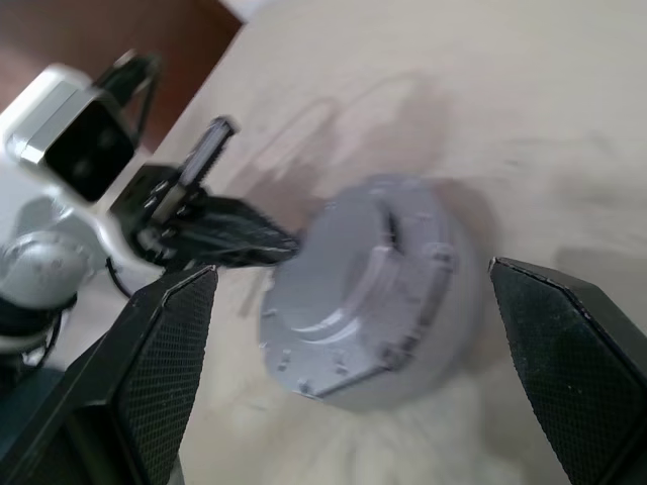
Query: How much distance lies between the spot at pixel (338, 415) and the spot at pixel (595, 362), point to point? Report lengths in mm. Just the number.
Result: 124
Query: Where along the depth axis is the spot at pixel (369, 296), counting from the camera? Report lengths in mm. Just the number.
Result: 127
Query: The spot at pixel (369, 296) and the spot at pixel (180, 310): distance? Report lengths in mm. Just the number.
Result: 66
